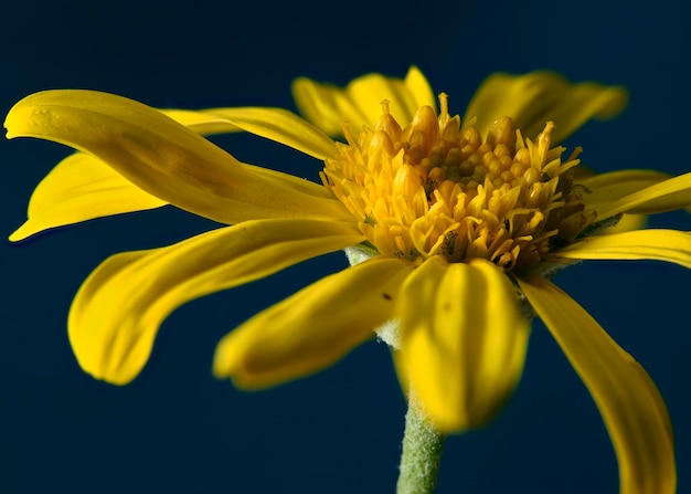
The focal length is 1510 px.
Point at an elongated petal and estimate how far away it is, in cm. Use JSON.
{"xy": [161, 156], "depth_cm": 8.2}
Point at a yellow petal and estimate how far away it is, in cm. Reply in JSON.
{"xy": [181, 280], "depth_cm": 7.5}
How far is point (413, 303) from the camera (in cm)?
7.2
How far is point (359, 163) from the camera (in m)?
0.088
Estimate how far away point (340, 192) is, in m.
0.088
